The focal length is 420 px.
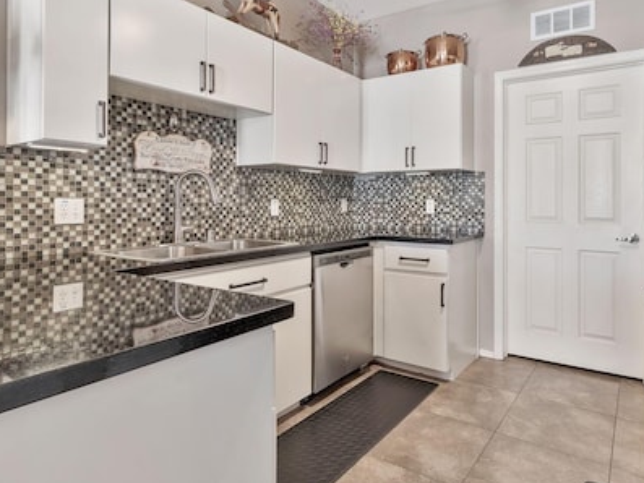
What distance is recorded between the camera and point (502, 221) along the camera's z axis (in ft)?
9.64

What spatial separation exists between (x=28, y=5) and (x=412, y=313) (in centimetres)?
245

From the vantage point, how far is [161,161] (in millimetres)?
2328

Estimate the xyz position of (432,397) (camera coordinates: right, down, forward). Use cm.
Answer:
(67, 91, 252)

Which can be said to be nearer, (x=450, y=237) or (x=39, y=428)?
(x=39, y=428)

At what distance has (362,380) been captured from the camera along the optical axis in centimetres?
283

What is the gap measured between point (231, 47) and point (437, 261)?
174cm

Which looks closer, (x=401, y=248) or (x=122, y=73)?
(x=122, y=73)

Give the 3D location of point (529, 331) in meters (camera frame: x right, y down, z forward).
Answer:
(1.51, 0.65, 2.95)

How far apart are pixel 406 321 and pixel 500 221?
1.00m

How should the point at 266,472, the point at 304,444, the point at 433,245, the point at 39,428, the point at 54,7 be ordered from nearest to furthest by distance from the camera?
the point at 39,428
the point at 266,472
the point at 54,7
the point at 304,444
the point at 433,245

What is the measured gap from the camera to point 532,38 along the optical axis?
8.85 feet

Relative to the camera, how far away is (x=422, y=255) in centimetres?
272

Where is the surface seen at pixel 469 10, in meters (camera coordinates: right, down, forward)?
(1.13, -1.76, 2.95)

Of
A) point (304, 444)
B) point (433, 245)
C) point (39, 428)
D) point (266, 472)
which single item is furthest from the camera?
point (433, 245)

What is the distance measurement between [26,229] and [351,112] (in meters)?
2.06

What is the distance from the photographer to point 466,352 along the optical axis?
2904 millimetres

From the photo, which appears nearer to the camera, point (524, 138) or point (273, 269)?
point (273, 269)

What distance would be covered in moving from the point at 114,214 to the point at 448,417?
1.99 metres

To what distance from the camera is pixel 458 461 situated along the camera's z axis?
6.29ft

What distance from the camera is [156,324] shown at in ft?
2.85

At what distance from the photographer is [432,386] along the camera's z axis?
266 cm

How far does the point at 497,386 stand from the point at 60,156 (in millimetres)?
2643
